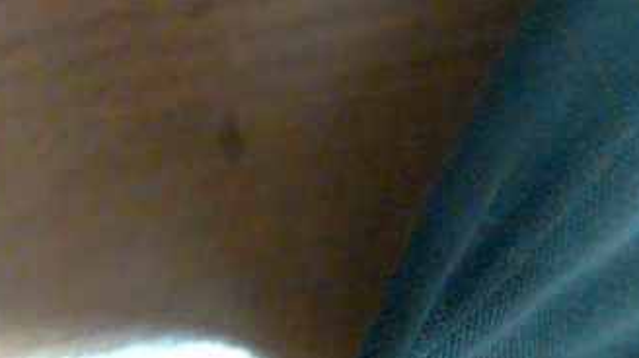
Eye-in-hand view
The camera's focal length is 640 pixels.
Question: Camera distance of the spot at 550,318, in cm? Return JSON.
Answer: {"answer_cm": 11.6}

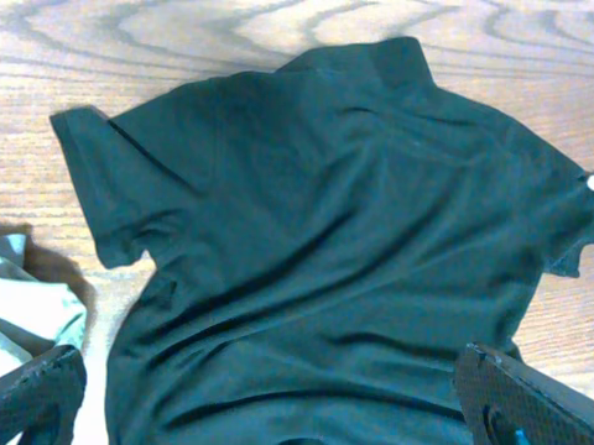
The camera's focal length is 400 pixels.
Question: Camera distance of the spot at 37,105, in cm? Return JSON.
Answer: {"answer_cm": 35.3}

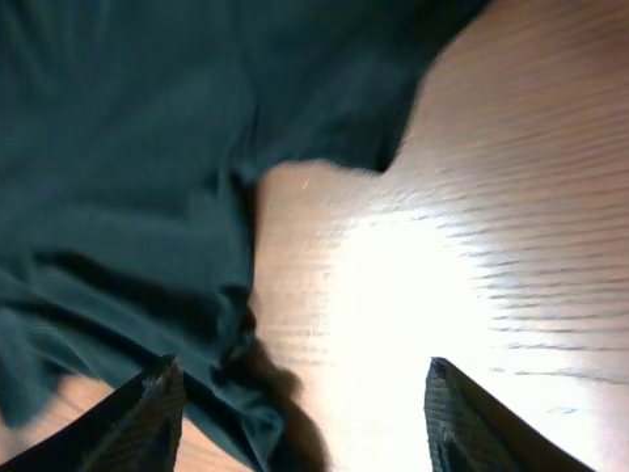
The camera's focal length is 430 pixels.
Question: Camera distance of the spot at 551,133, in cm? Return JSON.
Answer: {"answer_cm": 16.6}

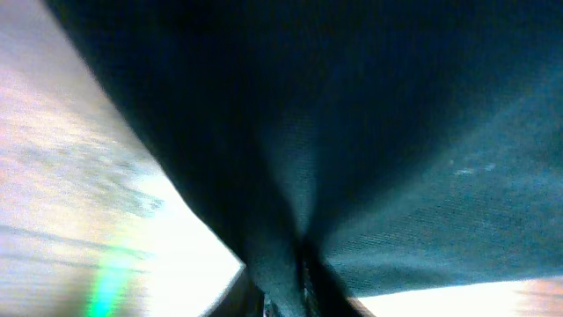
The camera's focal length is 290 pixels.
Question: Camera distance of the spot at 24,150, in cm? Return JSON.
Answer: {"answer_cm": 6.3}

